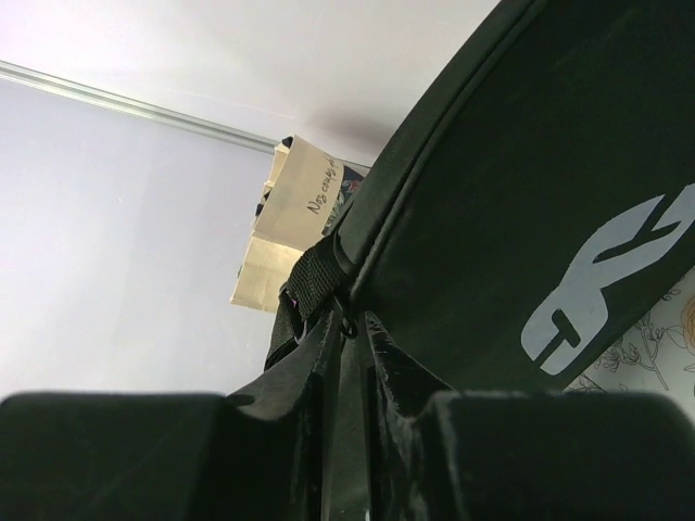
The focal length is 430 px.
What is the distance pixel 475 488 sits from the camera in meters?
0.03

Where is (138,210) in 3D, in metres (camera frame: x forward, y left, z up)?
(0.985, 0.497, 0.128)

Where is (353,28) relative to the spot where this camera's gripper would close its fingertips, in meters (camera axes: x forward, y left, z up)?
(0.320, -0.004, 0.282)

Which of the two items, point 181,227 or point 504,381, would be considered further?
point 181,227

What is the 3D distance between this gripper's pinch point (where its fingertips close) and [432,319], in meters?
0.03

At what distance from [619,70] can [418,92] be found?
1.692 ft

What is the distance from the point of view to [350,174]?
0.75 meters

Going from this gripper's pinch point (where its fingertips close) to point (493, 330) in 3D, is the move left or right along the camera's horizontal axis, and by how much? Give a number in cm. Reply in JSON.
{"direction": "right", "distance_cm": 6.0}

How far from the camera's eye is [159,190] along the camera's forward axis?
99.2cm

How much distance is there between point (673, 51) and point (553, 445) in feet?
0.43

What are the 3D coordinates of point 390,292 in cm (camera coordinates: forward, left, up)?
(14.2, -1.3, -0.9)

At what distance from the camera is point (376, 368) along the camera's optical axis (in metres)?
0.10

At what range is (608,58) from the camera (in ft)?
0.36

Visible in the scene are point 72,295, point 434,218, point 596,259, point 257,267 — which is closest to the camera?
point 434,218

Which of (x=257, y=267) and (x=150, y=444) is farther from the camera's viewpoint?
(x=257, y=267)

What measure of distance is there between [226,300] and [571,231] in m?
0.97

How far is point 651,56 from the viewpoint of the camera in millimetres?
113

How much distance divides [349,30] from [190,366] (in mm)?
844

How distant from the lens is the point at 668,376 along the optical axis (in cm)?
23.6

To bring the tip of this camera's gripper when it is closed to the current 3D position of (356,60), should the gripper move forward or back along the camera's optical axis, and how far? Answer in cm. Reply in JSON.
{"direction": "forward", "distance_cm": 38.8}

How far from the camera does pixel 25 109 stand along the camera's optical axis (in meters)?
0.93

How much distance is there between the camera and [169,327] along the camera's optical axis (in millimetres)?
1012

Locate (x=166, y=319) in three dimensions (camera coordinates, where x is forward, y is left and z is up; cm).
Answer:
(100.9, 44.1, -13.0)

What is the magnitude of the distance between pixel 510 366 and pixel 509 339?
24 millimetres

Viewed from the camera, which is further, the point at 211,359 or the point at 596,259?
the point at 211,359

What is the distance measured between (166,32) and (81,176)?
54.0 cm

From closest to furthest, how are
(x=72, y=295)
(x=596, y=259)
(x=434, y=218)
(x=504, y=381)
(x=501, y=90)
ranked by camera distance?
1. (x=501, y=90)
2. (x=434, y=218)
3. (x=596, y=259)
4. (x=504, y=381)
5. (x=72, y=295)
